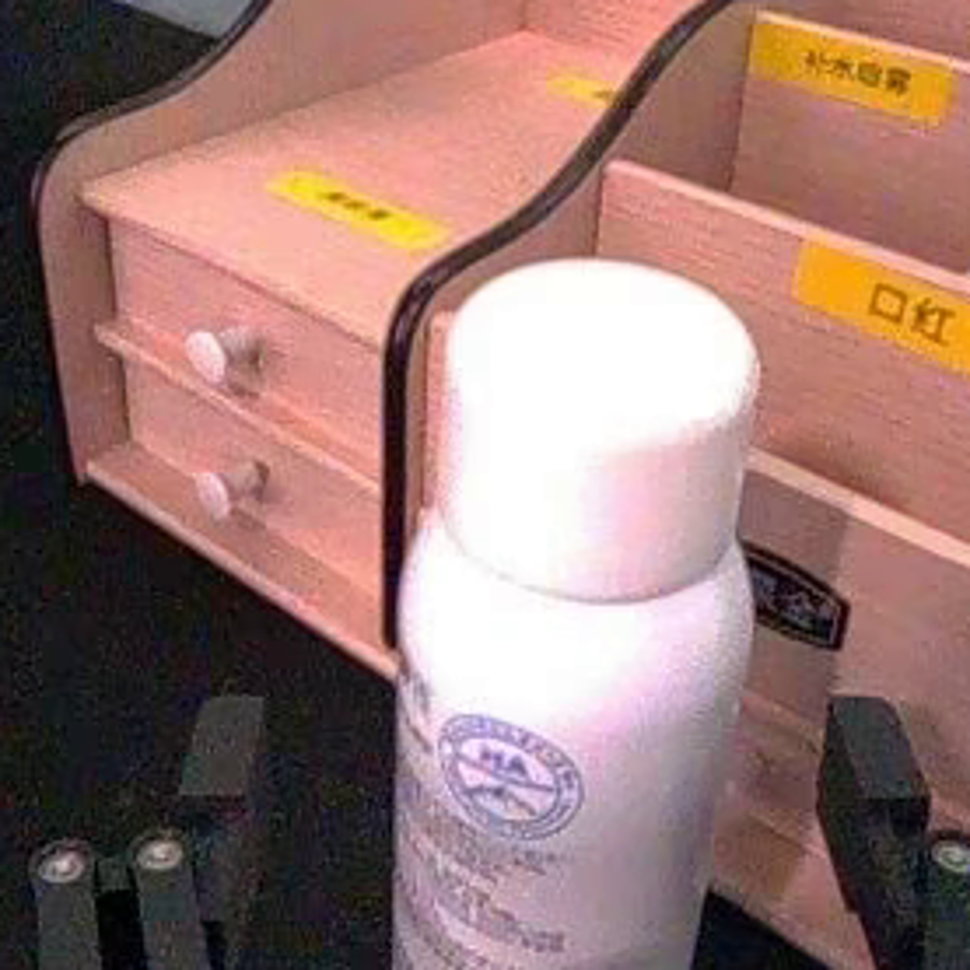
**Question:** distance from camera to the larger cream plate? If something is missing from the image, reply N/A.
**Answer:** N/A

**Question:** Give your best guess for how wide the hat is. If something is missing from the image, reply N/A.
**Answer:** N/A

**Question:** Where in the image can you see a round blue logo? If something is missing from the image, reply N/A.
**Answer:** (509, 779)

